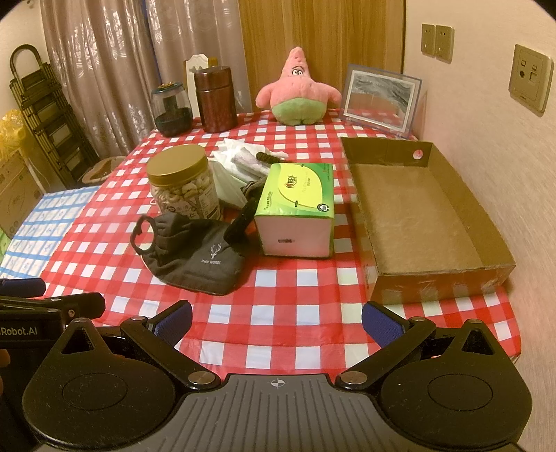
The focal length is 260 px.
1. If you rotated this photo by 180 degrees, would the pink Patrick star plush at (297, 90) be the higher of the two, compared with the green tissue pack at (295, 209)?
no
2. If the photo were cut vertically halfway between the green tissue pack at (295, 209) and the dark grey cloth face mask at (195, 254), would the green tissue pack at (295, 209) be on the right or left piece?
right
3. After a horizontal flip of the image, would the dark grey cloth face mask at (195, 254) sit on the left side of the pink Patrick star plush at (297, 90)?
no
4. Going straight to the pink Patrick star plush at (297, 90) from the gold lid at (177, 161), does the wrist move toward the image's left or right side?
right
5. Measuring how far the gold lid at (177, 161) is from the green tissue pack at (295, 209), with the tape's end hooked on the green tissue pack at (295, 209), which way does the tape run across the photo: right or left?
left
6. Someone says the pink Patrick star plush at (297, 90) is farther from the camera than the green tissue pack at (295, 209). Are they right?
yes
